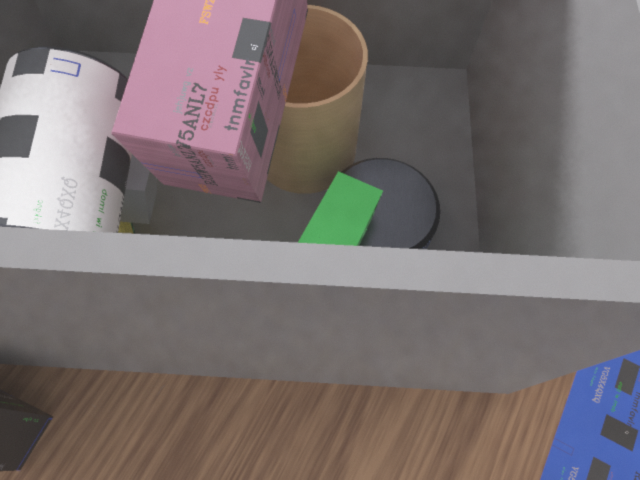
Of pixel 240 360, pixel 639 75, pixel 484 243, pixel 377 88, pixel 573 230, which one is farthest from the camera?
pixel 377 88

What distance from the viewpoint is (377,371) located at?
29.8cm

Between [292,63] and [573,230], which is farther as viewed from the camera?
[292,63]

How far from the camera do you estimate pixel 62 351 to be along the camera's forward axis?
296 millimetres

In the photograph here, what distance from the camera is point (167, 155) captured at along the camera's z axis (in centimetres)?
24.8

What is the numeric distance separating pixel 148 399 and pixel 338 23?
29.0cm

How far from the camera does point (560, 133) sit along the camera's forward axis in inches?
10.40

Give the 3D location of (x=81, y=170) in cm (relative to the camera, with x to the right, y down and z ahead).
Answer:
(-12.4, -3.6, 26.4)

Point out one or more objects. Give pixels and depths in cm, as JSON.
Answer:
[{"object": "can", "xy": [61, 142], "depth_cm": 26.1}]

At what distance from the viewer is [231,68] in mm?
238

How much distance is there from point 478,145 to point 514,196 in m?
0.100

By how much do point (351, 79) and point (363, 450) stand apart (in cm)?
26.3

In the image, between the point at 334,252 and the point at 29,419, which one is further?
the point at 29,419

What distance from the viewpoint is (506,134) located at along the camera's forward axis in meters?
0.347

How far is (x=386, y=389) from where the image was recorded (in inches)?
13.99

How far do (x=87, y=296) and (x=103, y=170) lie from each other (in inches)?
4.50

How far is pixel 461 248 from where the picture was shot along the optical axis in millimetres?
395

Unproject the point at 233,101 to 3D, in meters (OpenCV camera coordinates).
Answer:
(-0.040, -0.064, 0.234)
